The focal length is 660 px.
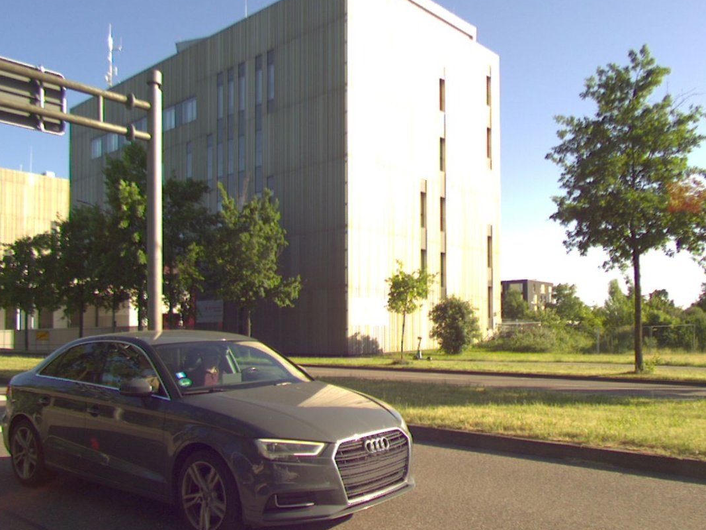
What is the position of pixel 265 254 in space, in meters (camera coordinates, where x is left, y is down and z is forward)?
(4.43, -0.48, 34.04)

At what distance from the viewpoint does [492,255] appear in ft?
172

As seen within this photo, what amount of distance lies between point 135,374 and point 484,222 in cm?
4683

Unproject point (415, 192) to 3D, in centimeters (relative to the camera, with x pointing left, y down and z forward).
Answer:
(-436, -479, 4558)

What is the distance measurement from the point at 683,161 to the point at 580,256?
470cm

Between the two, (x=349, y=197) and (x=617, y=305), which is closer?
(x=349, y=197)

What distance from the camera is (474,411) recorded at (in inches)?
363

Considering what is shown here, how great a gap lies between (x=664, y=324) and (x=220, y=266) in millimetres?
31841

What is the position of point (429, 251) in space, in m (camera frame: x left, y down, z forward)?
(-5.37, -0.88, 46.37)

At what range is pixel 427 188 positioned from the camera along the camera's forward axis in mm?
46758

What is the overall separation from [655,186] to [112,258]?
29949mm

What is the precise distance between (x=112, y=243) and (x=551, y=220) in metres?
26.0

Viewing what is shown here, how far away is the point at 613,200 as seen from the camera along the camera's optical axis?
2055cm

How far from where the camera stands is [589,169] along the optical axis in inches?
817

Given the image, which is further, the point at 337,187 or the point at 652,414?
the point at 337,187

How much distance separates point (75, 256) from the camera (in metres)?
47.4

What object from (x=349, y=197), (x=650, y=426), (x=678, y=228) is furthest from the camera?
(x=349, y=197)

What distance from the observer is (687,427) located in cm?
748

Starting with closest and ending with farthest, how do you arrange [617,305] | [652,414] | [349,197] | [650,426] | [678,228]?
1. [650,426]
2. [652,414]
3. [678,228]
4. [349,197]
5. [617,305]

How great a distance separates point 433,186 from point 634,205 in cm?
2817

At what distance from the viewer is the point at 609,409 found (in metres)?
9.32

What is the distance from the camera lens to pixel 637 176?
20900 mm

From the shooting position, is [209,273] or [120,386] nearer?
[120,386]
